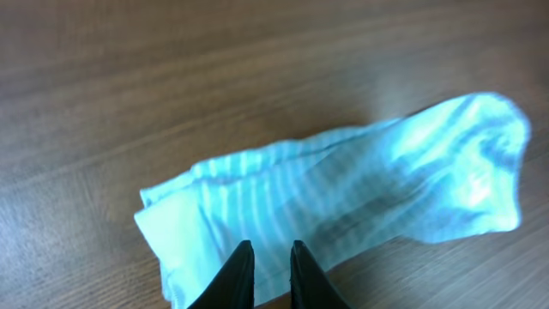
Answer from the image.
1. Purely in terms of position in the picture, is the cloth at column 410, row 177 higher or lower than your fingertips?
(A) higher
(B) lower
(A)
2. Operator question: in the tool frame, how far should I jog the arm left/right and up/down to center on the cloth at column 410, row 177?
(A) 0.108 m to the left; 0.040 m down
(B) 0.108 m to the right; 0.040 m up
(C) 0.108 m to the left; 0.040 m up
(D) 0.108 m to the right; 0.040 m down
(D)
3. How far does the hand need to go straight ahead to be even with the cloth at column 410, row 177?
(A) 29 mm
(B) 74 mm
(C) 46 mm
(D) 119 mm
(D)
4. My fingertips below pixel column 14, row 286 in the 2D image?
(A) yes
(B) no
(B)
